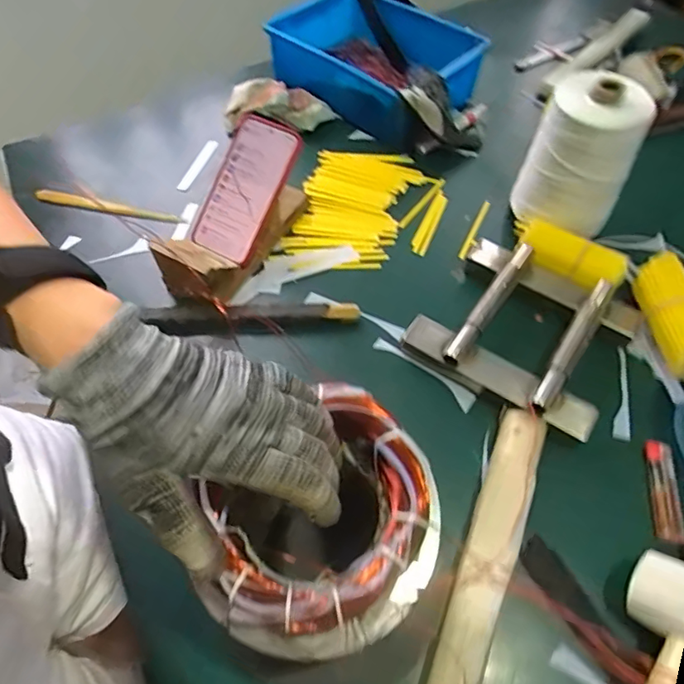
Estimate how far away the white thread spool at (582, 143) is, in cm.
60.8
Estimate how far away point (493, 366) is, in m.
0.535
